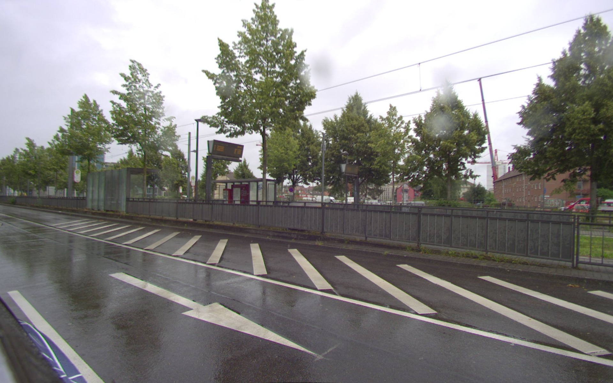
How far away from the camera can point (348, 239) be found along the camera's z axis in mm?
8703

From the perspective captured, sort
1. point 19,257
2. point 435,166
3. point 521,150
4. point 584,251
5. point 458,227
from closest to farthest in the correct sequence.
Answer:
point 584,251, point 458,227, point 19,257, point 521,150, point 435,166

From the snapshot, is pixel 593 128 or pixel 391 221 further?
pixel 593 128

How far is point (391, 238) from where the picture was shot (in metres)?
7.98

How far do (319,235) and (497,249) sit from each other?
4.50m

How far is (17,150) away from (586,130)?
6266 cm

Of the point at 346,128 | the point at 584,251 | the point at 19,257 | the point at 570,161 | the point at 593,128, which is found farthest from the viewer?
the point at 346,128

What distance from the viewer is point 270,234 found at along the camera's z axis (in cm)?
1057

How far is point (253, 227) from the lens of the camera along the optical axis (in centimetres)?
1142

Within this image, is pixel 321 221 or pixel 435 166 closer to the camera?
pixel 321 221

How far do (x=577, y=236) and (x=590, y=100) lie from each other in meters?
22.9

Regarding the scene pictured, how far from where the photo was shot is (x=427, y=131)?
1123 inches

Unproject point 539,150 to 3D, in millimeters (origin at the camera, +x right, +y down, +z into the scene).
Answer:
(18970, -3105, 25432)

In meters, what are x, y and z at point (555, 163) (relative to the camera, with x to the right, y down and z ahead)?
(19.72, -2.03, 24.81)

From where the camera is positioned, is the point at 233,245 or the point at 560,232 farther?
the point at 233,245

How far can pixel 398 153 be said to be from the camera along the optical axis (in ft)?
64.9

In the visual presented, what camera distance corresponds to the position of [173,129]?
1834 centimetres

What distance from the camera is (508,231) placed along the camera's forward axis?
6.43m

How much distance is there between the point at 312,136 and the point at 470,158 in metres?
20.0

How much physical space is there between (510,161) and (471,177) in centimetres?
346

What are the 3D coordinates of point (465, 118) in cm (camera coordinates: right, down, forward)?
(1430, -608, 2790)

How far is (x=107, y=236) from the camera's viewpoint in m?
12.2

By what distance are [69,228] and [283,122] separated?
464 inches
